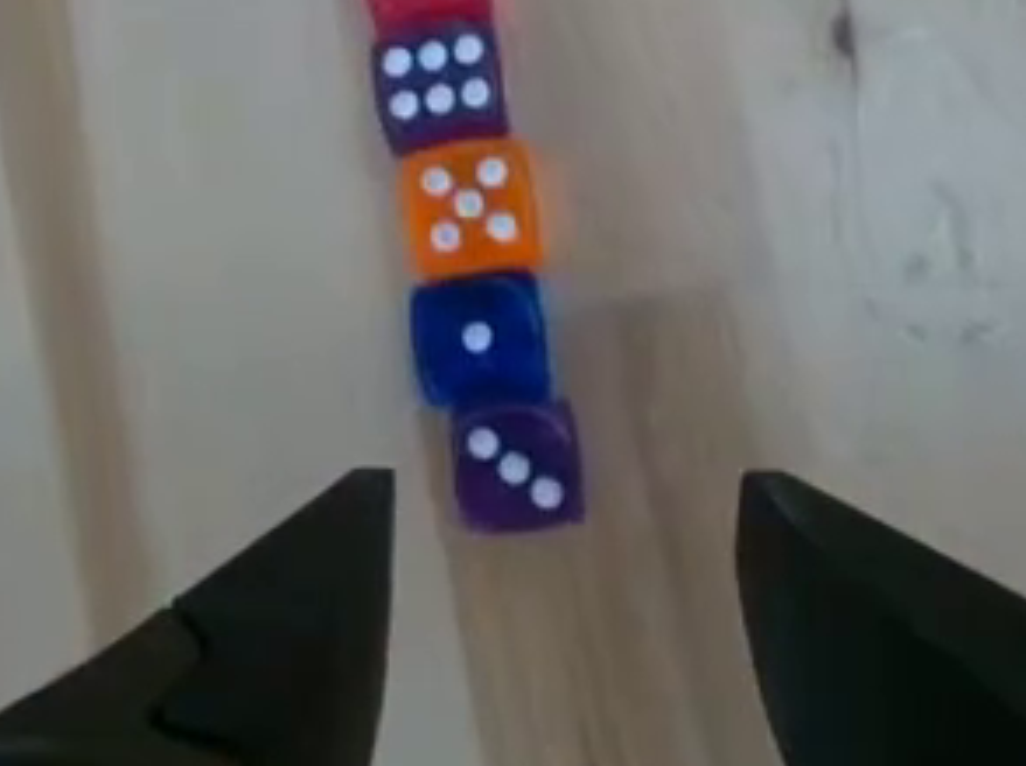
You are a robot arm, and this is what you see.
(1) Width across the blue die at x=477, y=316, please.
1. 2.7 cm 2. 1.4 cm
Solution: 2
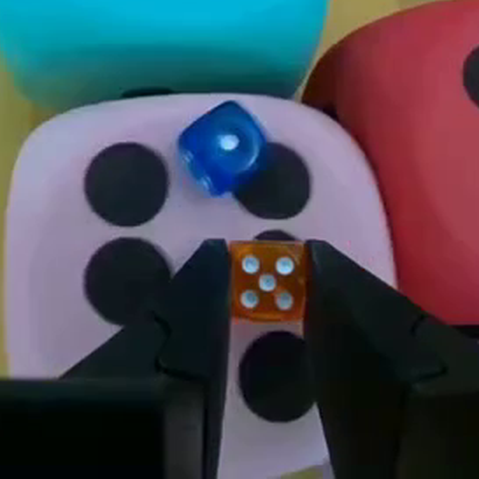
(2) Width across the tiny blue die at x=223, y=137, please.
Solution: 1.6 cm
